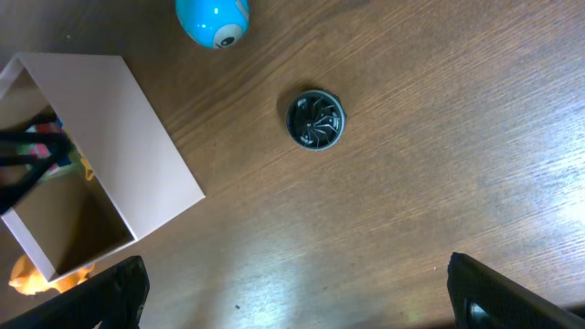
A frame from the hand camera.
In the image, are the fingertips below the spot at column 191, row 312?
No.

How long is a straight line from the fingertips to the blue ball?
Looks like 20.9cm.

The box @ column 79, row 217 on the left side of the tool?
Yes.

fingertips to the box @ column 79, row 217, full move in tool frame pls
Shift 28.6cm left, 16.1cm down and 25.7cm forward.

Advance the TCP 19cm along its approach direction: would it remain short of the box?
Yes.

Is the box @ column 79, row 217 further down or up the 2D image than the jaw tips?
In the 2D image, the box @ column 79, row 217 appears further up.

